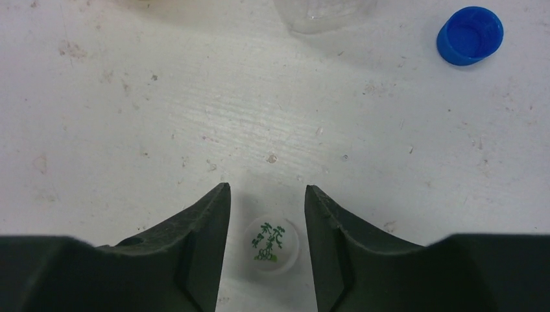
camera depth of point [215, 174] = 0.18 meters
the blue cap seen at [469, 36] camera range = 0.16 meters
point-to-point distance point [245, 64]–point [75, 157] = 0.13 meters
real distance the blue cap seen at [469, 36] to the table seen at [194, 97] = 0.17 meters
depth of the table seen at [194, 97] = 0.18 meters
